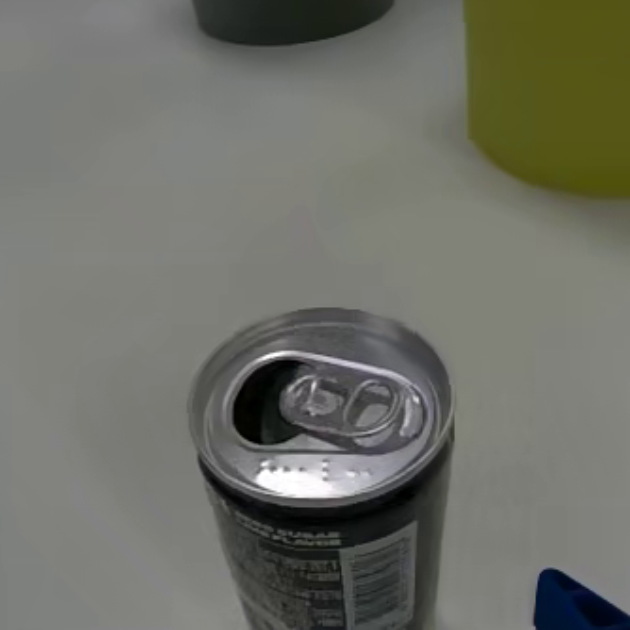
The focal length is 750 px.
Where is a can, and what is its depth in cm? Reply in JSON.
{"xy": [323, 508], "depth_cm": 13.0}
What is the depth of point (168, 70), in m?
0.521
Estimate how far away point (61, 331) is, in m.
0.328
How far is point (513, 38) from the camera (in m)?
0.327
